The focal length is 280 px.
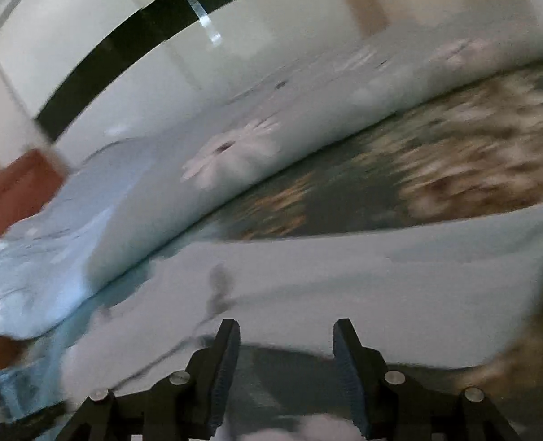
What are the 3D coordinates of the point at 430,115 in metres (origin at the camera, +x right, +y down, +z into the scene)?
(0.229, -0.163, 0.336)

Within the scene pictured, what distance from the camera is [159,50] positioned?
1.277 meters

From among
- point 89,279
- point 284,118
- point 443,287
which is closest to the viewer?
point 443,287

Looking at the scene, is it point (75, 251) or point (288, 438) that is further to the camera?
point (75, 251)

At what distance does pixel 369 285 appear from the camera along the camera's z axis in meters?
0.193

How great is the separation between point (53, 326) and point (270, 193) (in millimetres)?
691

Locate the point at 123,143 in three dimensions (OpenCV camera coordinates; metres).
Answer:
(-0.818, -0.446, 1.328)

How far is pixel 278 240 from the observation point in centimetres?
28.9

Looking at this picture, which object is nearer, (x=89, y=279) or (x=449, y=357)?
(x=449, y=357)

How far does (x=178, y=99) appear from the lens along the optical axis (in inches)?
57.40

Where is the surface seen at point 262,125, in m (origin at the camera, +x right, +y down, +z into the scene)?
(-0.016, -0.163, 0.450)

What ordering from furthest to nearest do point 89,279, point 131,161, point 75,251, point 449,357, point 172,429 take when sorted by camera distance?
point 131,161 → point 75,251 → point 89,279 → point 449,357 → point 172,429

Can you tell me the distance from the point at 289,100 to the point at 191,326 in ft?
1.472

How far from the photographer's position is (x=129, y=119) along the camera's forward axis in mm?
1476

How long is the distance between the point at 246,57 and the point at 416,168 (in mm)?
1438

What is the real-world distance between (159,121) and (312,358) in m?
1.671

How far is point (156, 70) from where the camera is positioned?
4.409 feet

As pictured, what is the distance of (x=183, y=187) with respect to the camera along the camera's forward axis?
43.6 cm

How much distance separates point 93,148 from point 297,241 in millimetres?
1837

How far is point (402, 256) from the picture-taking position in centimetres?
19.5

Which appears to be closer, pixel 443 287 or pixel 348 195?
pixel 443 287

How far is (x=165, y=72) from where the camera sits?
1361mm

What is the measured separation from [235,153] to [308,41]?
134.6cm
